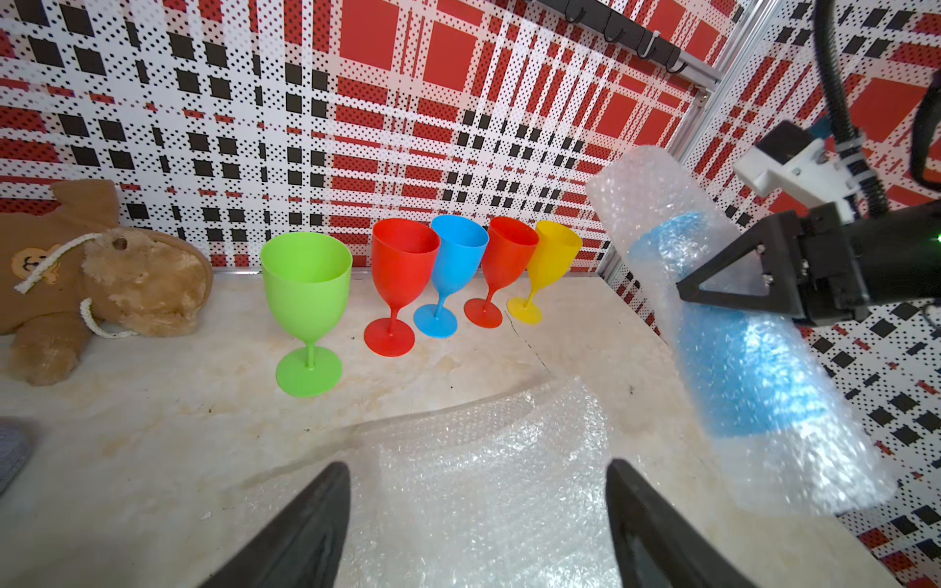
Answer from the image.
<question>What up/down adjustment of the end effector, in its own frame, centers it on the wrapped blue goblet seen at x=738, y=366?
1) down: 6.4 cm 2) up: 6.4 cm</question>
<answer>1)</answer>
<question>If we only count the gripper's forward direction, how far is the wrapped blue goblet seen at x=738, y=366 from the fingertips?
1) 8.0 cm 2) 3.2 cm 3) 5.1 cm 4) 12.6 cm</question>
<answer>4)</answer>
